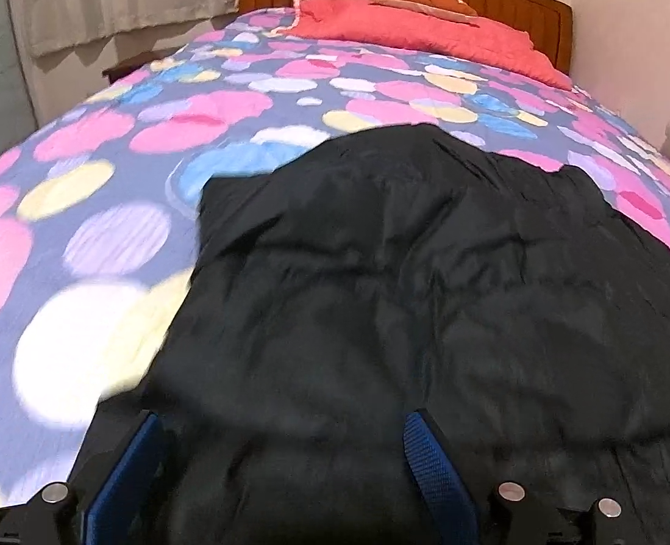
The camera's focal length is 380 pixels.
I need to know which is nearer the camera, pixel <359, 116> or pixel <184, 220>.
Pixel <184, 220>

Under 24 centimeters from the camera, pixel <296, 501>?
Yes

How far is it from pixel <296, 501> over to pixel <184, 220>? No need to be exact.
20 centimeters

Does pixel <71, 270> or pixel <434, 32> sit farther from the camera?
Pixel <434, 32>

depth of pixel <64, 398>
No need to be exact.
13 centimeters

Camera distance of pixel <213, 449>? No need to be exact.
11 centimeters

